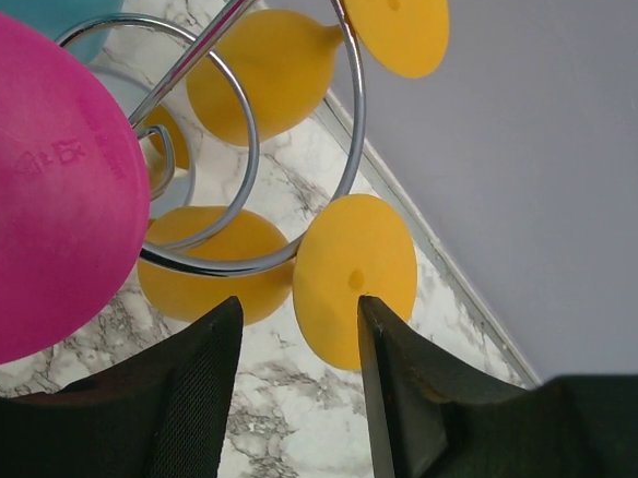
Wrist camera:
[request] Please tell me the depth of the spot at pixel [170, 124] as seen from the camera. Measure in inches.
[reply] 14.4 inches.
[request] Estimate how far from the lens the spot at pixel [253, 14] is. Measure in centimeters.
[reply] 26.8 centimeters.
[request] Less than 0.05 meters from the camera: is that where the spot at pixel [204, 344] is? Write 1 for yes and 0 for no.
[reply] 0
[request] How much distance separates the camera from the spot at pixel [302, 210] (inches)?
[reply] 18.3 inches.
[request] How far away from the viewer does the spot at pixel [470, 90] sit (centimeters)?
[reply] 41.1 centimeters.
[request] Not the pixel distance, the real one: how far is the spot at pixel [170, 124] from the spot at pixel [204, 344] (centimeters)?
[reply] 30.9 centimeters.
